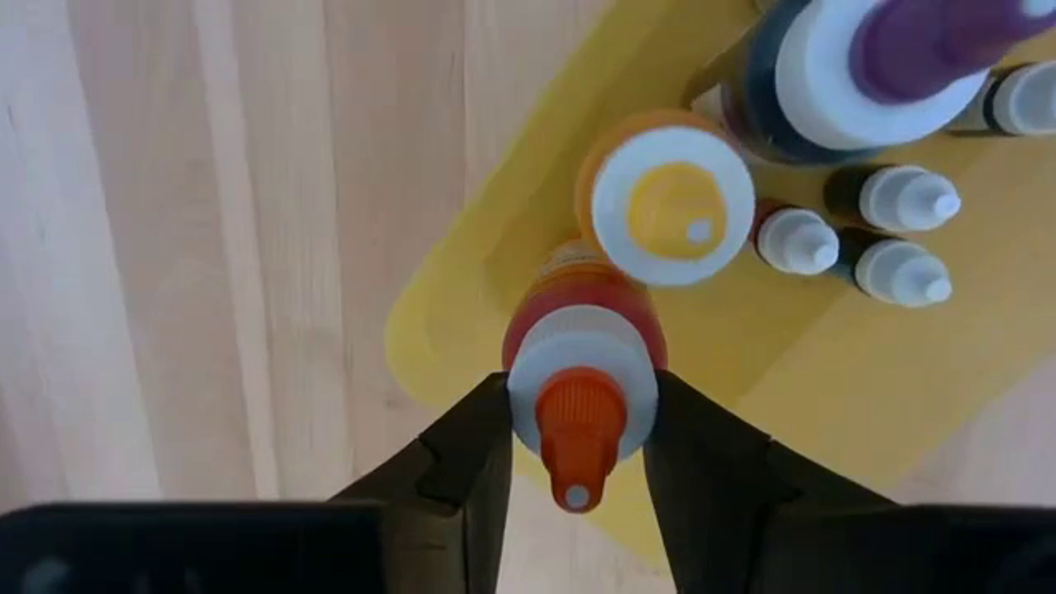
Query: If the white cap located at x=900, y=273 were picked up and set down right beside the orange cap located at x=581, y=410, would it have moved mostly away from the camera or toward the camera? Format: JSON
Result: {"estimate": "toward the camera"}
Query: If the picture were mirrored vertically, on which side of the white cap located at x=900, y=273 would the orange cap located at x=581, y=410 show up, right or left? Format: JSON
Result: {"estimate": "left"}
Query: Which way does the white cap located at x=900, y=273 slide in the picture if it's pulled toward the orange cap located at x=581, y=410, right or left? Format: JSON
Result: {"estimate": "left"}
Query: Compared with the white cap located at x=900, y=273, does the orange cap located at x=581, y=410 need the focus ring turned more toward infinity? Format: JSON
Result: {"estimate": "no"}
